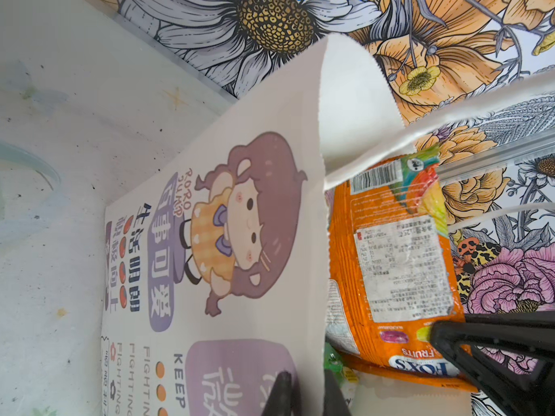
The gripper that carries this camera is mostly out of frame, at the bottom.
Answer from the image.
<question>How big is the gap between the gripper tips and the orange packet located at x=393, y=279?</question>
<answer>approx. 10 cm</answer>
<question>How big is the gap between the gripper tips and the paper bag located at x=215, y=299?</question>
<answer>approx. 5 cm</answer>
